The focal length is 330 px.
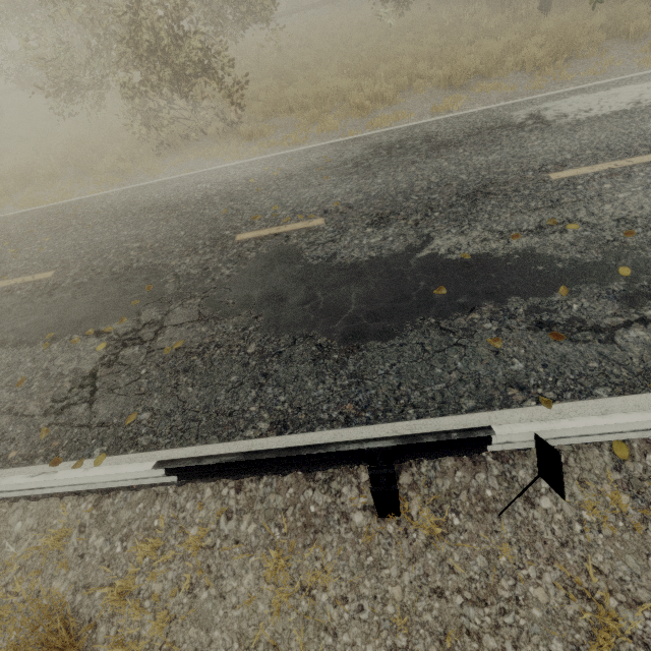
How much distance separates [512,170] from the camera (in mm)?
5332

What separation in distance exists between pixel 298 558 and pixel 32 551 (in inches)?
105

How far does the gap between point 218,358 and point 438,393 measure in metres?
2.57

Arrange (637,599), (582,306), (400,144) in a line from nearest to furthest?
(637,599)
(582,306)
(400,144)

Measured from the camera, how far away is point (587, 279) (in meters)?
3.70

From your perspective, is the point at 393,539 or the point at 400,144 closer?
the point at 393,539

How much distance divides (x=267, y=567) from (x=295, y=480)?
689mm

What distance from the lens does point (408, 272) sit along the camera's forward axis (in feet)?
14.1

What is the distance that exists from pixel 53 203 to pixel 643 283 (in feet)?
40.2

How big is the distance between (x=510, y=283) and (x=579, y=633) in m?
3.10

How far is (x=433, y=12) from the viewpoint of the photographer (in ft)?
48.5

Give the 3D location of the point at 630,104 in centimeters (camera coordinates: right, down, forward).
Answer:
(570, -414, 609)

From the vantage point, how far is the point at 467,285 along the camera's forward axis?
397cm

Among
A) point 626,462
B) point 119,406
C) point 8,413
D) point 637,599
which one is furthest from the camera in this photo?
point 8,413

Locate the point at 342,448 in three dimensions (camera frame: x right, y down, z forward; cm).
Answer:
(12, 86, 229)

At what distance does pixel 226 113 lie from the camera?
9.38m

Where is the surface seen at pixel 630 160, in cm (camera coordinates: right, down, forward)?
(458, -249, 489)

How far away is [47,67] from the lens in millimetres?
9500

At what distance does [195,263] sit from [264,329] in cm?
208

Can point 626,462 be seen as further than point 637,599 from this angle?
Yes

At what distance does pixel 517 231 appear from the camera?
4.38 m

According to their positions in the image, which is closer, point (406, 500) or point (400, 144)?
point (406, 500)

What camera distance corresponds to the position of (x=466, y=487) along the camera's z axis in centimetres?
279
